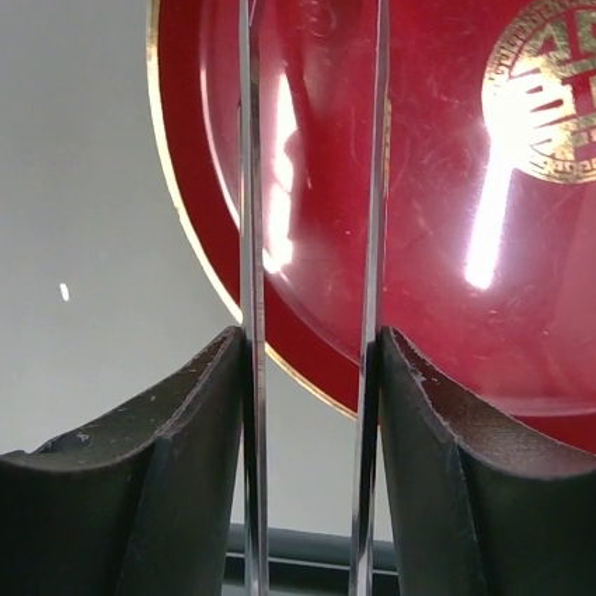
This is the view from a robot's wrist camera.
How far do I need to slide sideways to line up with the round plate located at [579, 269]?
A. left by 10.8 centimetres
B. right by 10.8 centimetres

B.

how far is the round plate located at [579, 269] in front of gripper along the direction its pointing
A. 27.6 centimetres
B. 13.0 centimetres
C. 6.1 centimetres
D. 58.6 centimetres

C.

